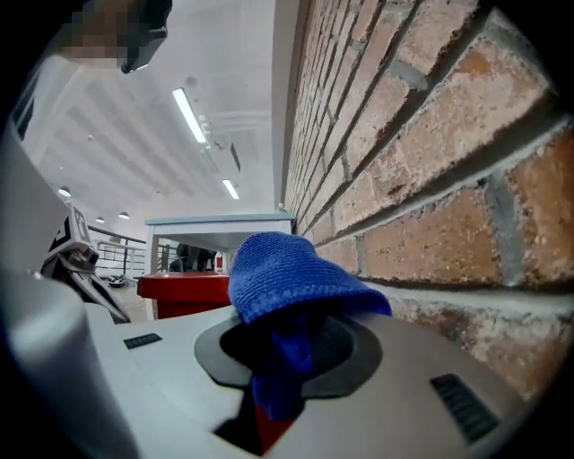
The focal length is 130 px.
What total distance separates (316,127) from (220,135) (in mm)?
2811

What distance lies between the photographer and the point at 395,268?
0.09 meters

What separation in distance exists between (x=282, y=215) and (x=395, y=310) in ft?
1.77

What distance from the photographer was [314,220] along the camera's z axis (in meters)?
0.32

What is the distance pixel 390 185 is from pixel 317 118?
0.27 m

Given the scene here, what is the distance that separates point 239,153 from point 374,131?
11.184ft

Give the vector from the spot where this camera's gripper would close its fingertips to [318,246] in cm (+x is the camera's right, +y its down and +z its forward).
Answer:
(7.1, -1.9, 18.0)

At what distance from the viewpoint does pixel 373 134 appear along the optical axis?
0.327 feet

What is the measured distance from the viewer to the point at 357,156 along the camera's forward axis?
131 millimetres

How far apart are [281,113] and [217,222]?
2.535ft

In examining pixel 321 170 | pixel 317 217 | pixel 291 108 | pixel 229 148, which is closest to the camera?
pixel 321 170

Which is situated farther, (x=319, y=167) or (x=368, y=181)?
(x=319, y=167)

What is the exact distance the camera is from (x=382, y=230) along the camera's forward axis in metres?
0.10

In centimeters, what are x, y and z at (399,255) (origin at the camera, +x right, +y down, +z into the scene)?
(8.1, 1.8, 8.3)

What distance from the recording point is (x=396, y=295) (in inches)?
3.18

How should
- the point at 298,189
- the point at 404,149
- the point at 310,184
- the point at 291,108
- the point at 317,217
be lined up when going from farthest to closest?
the point at 291,108 > the point at 298,189 > the point at 310,184 > the point at 317,217 > the point at 404,149

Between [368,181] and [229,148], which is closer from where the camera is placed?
[368,181]

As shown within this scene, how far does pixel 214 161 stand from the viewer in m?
2.87

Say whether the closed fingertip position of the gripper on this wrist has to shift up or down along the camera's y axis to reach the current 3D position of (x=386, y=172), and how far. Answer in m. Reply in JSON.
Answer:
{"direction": "up", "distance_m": 0.101}

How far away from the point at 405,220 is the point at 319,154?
23.9 centimetres

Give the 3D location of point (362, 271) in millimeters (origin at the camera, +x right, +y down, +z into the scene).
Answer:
(78, 43, 129)

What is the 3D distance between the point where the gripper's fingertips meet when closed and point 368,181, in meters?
0.13

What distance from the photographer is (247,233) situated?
0.61 m

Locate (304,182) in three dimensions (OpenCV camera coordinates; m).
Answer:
(0.051, -0.158, 0.433)

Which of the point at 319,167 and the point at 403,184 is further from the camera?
the point at 319,167

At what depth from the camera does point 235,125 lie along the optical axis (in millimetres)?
1939

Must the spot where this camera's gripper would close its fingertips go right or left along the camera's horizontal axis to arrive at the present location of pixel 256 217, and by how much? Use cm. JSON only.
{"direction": "left", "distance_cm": 13.8}
